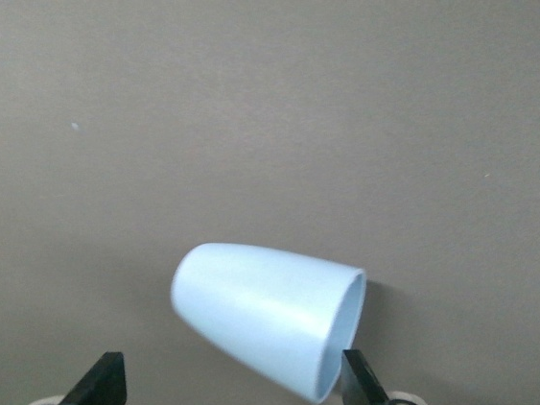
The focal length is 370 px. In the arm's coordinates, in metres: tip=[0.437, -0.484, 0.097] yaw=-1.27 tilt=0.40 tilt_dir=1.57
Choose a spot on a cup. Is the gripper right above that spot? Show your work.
Cup: pixel (265, 321)
Where the gripper would land: (261, 355)
Gap right in the image ≈ 0.003 m
Gap up in the image ≈ 0.018 m
Image right, in the arm's axes = (cos(yaw), sin(yaw)) = (cos(-1.27), sin(-1.27)) = (0.296, -0.955)
Image up, in the arm's axes = (-sin(yaw), cos(yaw)) = (0.955, 0.296)
Move = gap right × image right + gap up × image up = 0.003 × (0.296, -0.955) + 0.018 × (0.955, 0.296) = (0.018, 0.002) m
New position = tip + move = (0.437, -0.484) + (0.018, 0.002) = (0.455, -0.482) m
Distance to move = √(0.018² + 0.002²) = 0.018 m
Lined up (within 0.02 m)? 0.018 < 0.02, so yes
